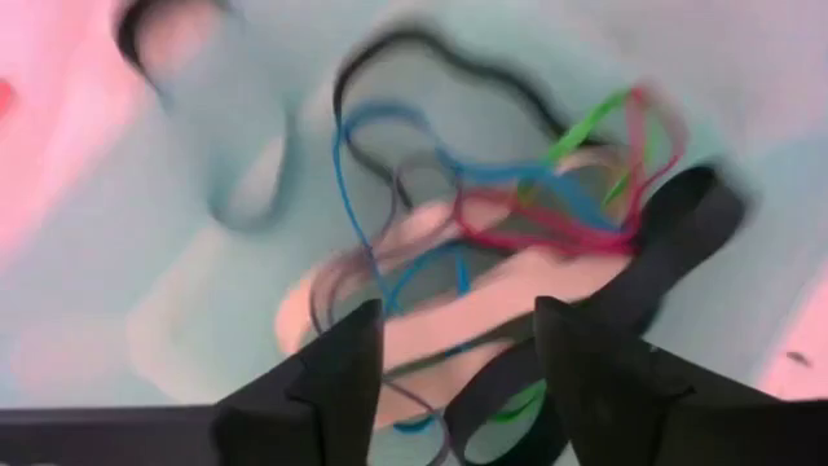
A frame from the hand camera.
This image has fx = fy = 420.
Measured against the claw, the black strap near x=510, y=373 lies right.
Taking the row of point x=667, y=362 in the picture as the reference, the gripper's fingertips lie above it.
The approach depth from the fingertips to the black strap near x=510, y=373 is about 21 millimeters.
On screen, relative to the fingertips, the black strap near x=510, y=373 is lower.
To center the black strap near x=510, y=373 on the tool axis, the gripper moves 21 millimeters to the right and 36 millimeters down.
